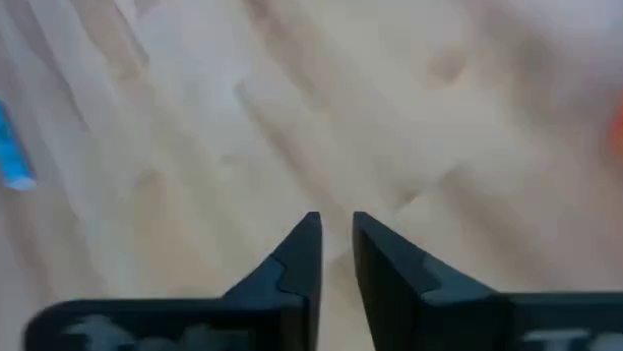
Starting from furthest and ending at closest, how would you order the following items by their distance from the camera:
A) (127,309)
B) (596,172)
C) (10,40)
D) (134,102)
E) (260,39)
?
(10,40) → (134,102) → (260,39) → (596,172) → (127,309)

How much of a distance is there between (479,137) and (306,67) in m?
0.130

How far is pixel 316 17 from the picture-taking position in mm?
254

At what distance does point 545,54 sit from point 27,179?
0.432 m

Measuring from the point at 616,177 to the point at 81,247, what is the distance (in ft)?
1.235

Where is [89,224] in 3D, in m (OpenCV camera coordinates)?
(-0.187, 0.041, 0.277)

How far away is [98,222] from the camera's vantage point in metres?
0.275

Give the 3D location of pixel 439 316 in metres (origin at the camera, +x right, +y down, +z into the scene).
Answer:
(0.020, 0.023, 0.053)

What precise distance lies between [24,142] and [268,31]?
266 mm

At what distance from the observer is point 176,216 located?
25.5 cm

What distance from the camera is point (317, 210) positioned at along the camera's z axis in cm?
22.4

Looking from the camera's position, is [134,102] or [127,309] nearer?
[127,309]

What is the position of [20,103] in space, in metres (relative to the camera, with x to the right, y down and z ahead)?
(-0.297, -0.074, 0.333)

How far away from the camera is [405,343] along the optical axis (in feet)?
0.218

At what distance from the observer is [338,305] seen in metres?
0.208

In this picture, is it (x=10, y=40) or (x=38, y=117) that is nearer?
(x=38, y=117)

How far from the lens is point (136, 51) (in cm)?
30.1

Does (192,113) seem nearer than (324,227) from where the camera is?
No

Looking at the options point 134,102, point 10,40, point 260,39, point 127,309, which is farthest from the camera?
point 10,40

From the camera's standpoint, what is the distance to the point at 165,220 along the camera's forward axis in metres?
0.257

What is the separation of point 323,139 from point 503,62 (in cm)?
12.5

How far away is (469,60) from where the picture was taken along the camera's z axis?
0.215 m

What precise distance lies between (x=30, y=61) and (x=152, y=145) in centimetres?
20.0
